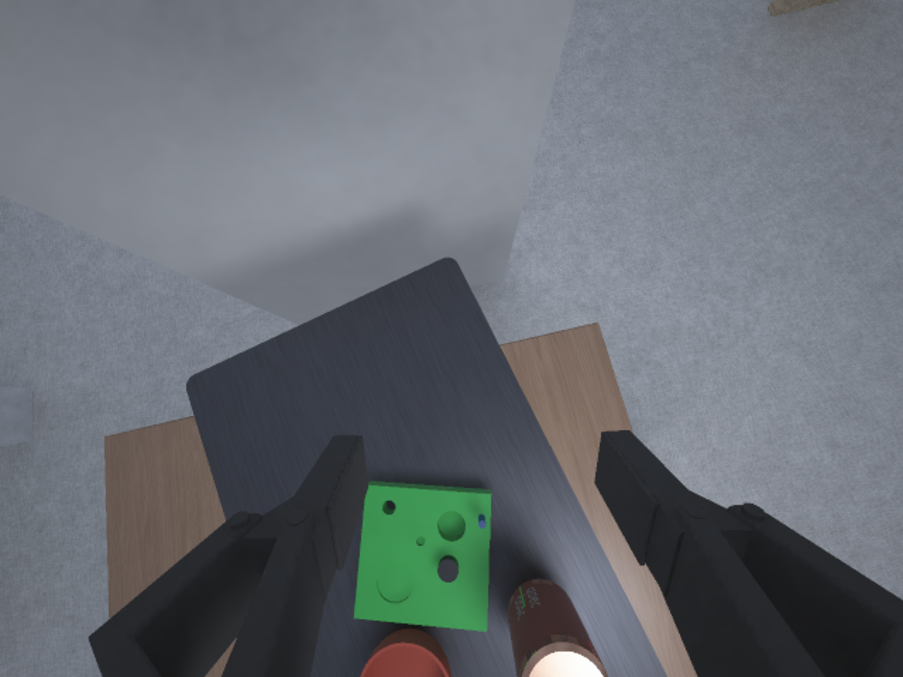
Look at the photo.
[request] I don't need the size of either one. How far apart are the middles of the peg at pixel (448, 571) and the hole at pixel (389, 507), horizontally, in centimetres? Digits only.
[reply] 9.0
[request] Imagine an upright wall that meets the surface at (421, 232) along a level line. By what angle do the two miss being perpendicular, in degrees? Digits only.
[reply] 90
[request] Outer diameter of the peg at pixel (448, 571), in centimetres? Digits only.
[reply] 2.3
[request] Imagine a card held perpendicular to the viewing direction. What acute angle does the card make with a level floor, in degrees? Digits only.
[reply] 11
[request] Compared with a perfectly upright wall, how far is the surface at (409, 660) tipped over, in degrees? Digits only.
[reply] 90
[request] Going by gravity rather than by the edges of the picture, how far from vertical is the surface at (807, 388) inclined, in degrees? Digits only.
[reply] 90
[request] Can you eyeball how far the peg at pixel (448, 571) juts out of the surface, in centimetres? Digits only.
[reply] 1.1
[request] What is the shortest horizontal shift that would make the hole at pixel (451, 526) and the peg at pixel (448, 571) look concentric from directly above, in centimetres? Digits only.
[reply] 4.1
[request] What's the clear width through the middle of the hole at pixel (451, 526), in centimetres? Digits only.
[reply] 3.2
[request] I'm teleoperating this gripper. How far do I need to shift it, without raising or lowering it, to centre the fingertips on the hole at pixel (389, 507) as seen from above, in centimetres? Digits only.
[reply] 14.0
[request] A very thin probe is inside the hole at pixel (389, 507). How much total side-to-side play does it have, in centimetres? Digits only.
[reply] 1.6
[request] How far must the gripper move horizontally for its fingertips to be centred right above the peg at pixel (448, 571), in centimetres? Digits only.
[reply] 16.0
